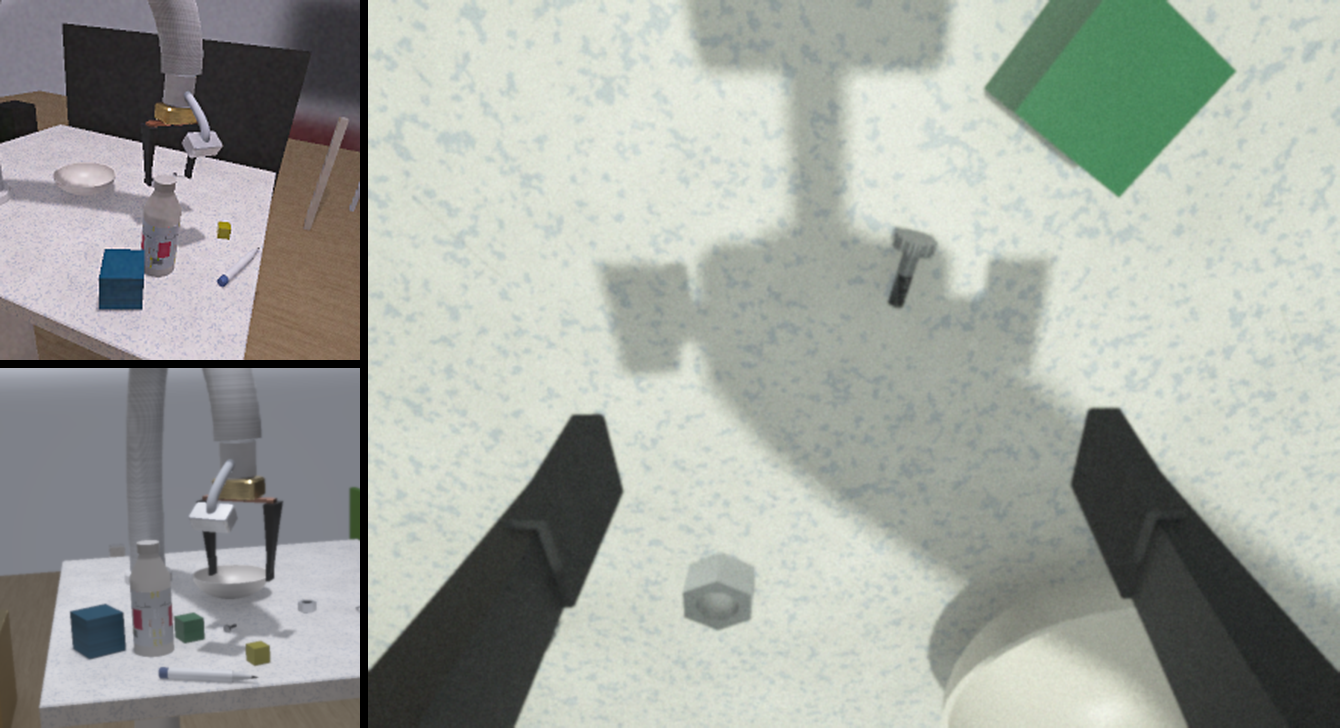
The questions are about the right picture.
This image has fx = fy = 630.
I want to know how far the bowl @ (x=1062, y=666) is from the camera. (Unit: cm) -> Around 29 cm.
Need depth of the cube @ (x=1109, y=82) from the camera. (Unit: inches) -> The depth is 5 in.
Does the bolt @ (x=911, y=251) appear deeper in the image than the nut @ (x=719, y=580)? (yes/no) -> No
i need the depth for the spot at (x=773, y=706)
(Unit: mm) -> 303 mm, roughly.
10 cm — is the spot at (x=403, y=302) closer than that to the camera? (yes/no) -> No
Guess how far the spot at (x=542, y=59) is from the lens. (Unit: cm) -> Somewhere near 15 cm.
